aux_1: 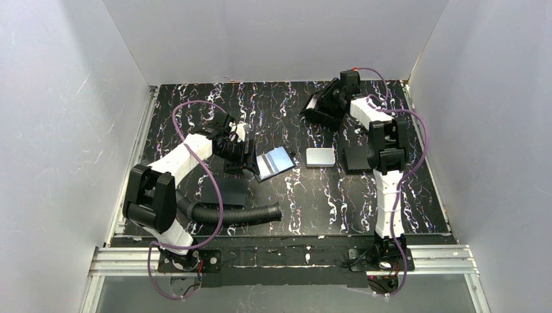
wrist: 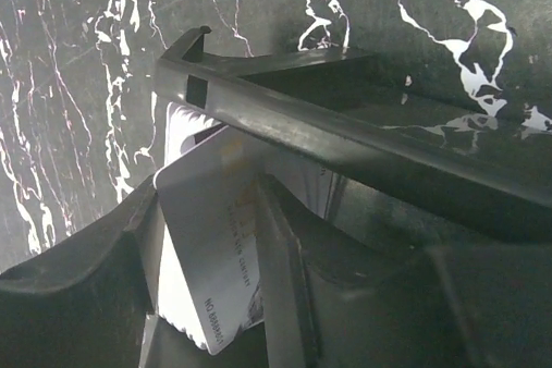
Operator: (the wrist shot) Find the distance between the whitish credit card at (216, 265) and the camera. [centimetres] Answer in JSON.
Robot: {"result_cm": 14.7}
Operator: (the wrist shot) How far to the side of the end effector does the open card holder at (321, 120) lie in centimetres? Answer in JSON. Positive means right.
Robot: {"right_cm": 2.4}
